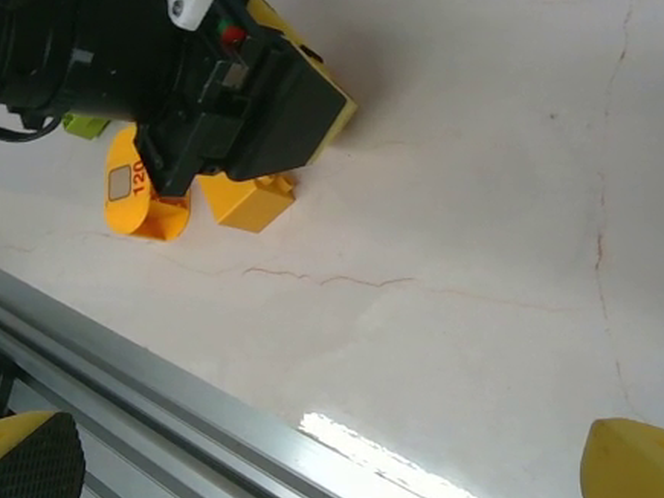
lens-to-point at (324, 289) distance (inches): 11.4
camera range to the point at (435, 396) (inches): 10.0
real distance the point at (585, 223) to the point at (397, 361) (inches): 3.8
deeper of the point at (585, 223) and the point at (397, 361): point at (397, 361)
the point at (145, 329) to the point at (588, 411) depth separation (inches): 5.1
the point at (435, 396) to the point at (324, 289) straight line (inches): 2.9
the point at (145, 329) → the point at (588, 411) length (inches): 9.5
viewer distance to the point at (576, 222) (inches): 9.2
